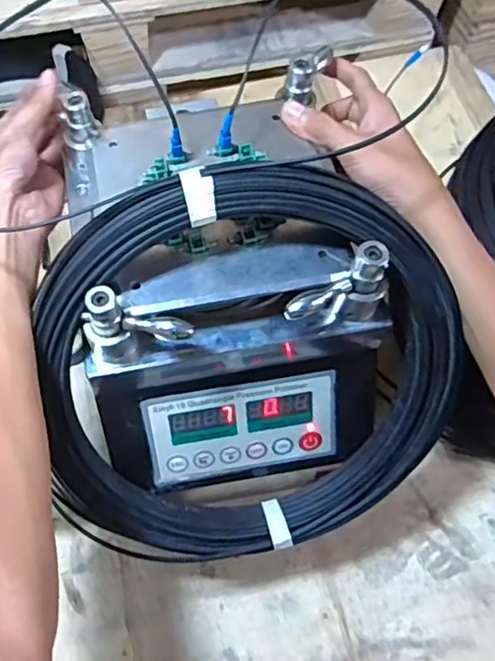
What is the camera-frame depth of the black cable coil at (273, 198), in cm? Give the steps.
Opposite edges: (36, 362), (457, 362)
True size across the view ≈ 30.9 cm
Size in the image = 457 - 36 = 421 px
Focal length ≈ 610 px
Distance from the camera = focal length · true size / size in the image = 610 · 30.9 / 421 = 44.8 cm
